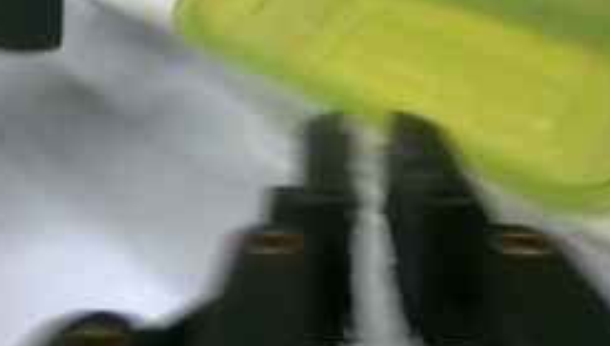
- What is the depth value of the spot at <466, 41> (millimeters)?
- around 213 millimeters
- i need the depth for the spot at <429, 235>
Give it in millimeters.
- around 78 millimeters
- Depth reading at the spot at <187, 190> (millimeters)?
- around 216 millimeters
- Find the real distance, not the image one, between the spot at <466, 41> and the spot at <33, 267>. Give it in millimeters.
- around 189 millimeters
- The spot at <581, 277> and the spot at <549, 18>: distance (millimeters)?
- around 176 millimeters
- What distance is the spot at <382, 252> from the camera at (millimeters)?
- around 187 millimeters
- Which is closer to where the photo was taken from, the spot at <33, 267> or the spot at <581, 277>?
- the spot at <581, 277>
